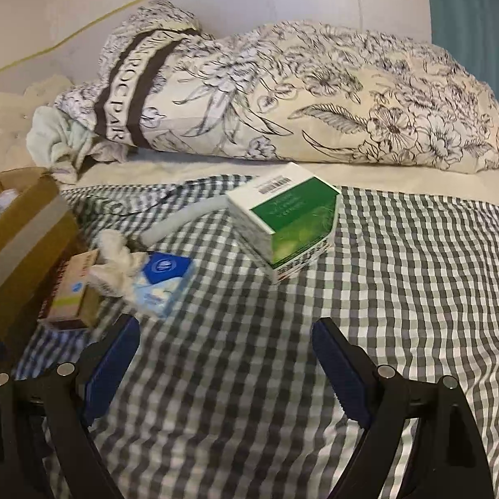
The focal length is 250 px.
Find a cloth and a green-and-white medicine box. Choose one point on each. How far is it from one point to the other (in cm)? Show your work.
Cloth: at (225, 410), depth ≈ 17.3 cm
Green-and-white medicine box: at (284, 214), depth ≈ 21.4 cm
Difference in the image plane ≈ 16.7 cm
Depth difference = 21.4 − 17.3 = 4.1 cm
Total distance = √(difference in the image plane² + depth difference²) = √(16.7² + 4.1²) = 17.2 cm
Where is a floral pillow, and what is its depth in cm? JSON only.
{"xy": [298, 91], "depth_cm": 34.4}
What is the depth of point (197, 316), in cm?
24.2
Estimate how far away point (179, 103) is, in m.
0.377
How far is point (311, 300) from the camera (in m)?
0.235
